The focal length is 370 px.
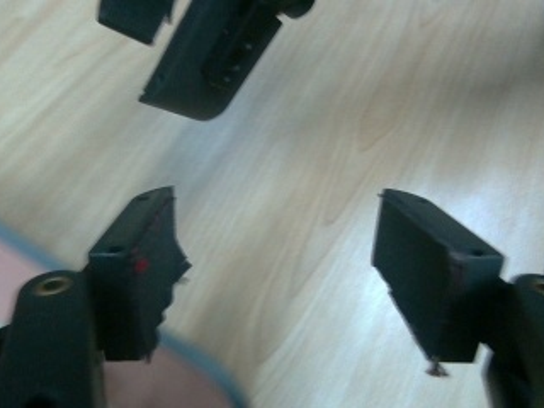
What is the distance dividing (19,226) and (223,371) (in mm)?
149

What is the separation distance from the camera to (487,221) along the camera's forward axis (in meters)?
0.238

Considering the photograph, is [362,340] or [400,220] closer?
[400,220]

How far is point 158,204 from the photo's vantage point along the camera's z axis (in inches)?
3.50

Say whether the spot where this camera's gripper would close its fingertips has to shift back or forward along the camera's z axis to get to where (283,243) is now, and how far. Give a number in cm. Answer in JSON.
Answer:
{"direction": "forward", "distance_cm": 10.7}

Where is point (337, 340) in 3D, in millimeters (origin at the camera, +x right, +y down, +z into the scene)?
(35, 74, 203)

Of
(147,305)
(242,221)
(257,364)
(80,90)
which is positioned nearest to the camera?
(147,305)

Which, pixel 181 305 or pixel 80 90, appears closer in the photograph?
pixel 181 305

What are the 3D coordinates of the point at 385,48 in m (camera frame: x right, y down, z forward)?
(0.085, -0.119, 0.288)

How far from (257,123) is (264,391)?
16.5cm

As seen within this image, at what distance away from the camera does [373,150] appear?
0.251m

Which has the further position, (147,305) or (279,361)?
(279,361)

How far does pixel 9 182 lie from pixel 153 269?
0.667 feet

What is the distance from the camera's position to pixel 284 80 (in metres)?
0.269

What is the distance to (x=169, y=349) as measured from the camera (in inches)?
7.49

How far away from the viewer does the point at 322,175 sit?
0.790 feet

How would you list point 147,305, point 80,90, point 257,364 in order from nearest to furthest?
point 147,305
point 257,364
point 80,90

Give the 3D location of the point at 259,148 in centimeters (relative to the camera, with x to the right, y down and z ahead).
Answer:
(-0.9, -3.7, 24.5)

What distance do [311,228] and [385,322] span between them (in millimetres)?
66

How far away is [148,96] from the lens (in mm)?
101

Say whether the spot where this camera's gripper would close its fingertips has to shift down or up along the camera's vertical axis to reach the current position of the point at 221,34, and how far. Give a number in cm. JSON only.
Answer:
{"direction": "up", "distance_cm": 5.3}

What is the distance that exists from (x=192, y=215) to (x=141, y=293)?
153 millimetres

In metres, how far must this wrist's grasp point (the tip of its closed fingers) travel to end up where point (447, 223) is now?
0.048

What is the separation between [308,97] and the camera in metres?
0.264

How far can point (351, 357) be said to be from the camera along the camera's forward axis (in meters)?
0.200

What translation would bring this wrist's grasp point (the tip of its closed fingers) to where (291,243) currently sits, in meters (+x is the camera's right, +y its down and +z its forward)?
(0.011, 0.016, 0.108)

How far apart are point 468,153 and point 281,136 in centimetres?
12.5
